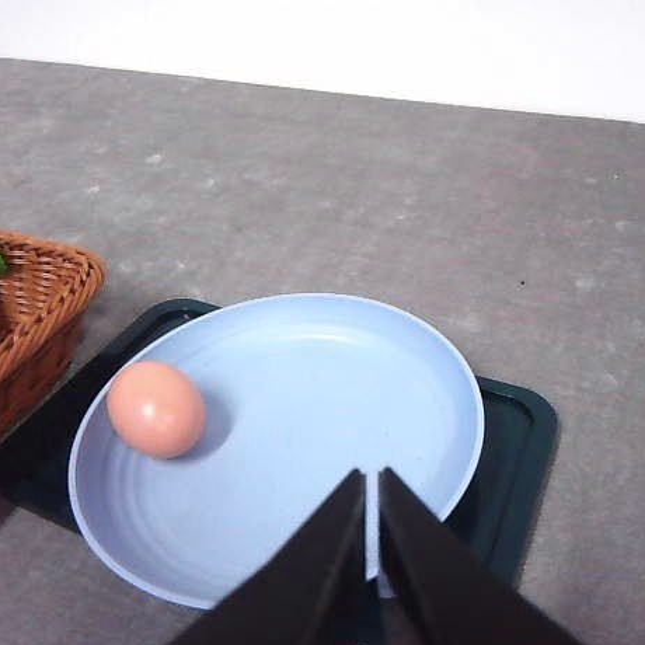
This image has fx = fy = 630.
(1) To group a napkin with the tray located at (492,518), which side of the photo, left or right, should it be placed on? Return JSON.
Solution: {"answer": "right"}
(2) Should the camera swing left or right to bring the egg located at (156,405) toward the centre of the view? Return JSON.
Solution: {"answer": "left"}
